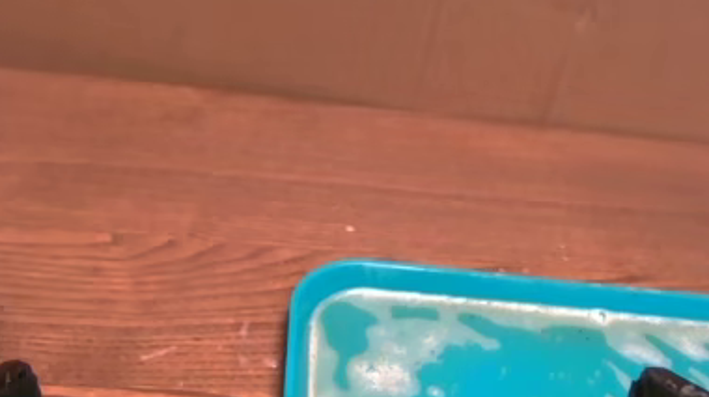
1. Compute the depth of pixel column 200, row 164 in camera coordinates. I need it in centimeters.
47.5 centimeters, roughly.
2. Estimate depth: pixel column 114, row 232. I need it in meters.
Depth: 0.387 meters.
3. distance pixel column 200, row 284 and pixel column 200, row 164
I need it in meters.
Somewhere around 0.142 meters.
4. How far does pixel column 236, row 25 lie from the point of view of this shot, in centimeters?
About 57.2 centimeters from the camera.
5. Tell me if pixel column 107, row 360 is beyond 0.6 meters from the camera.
No.
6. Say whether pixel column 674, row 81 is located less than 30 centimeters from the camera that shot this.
No.
